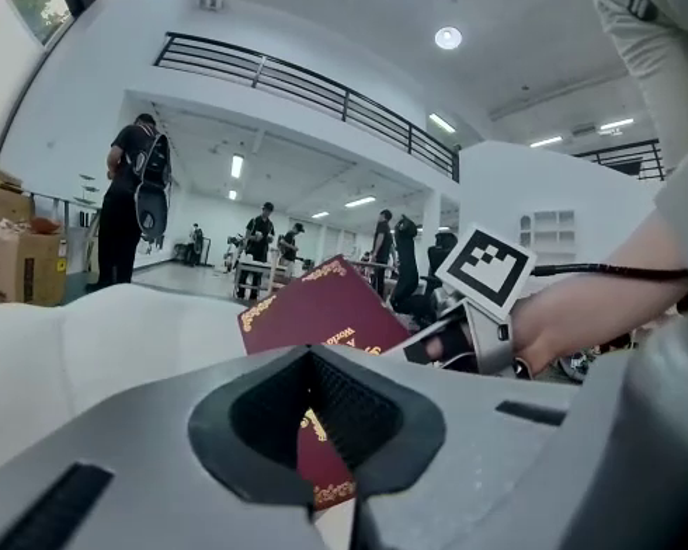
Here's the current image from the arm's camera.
> Find a book and give the pixel.
(x=315, y=317)
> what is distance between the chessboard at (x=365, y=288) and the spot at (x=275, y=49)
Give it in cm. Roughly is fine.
not found
